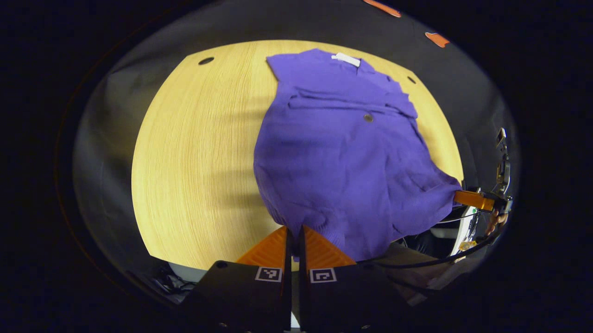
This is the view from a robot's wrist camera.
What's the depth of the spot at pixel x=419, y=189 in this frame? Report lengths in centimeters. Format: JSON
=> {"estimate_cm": 25.6}
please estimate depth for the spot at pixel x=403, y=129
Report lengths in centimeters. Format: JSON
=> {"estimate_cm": 30.3}
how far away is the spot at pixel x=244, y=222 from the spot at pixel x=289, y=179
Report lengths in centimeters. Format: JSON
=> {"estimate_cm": 11.3}
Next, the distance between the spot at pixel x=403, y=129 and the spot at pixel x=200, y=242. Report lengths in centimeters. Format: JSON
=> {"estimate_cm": 54.4}
